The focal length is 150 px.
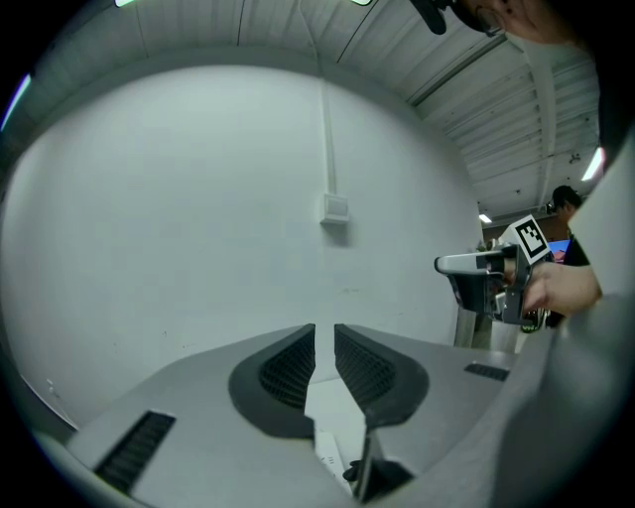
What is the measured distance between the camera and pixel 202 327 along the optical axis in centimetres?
32.9

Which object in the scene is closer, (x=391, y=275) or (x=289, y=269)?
(x=289, y=269)

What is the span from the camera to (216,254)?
1.192ft

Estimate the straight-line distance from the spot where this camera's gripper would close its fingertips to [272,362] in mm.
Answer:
55

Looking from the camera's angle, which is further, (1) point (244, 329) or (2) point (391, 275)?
(2) point (391, 275)

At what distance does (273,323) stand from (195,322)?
0.732 ft

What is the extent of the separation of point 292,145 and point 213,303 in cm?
56.8

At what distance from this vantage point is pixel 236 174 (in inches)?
15.48

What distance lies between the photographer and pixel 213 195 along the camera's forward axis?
0.37 metres

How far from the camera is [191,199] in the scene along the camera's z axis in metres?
0.34

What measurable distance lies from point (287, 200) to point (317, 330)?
1.381 feet

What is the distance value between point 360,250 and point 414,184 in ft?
1.79

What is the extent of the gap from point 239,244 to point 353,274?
14.73 inches

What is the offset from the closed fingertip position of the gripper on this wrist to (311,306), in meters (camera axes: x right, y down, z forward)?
(-0.033, 0.112, 0.335)

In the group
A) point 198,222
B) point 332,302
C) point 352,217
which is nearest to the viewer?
point 198,222

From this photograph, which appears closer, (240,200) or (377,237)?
(240,200)

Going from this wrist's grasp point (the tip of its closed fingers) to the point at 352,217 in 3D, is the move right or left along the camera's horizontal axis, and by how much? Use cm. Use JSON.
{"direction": "right", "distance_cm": 11.3}

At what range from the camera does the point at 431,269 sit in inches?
26.88

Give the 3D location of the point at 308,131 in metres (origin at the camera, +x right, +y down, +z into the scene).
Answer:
(-0.043, -0.474, 0.491)

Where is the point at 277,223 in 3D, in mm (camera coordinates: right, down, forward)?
(-123, -86, 429)

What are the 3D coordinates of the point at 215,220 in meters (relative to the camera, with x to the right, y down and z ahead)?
(-0.289, -0.089, 0.367)

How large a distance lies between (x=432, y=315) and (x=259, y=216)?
0.94 meters

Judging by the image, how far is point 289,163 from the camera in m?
0.46

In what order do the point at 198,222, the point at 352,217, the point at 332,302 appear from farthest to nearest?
the point at 352,217 > the point at 332,302 > the point at 198,222

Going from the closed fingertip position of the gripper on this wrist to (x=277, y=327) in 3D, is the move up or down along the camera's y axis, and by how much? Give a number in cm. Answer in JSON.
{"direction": "down", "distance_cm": 16.8}

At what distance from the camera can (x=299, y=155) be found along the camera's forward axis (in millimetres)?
470

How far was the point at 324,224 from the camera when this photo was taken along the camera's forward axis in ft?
1.58
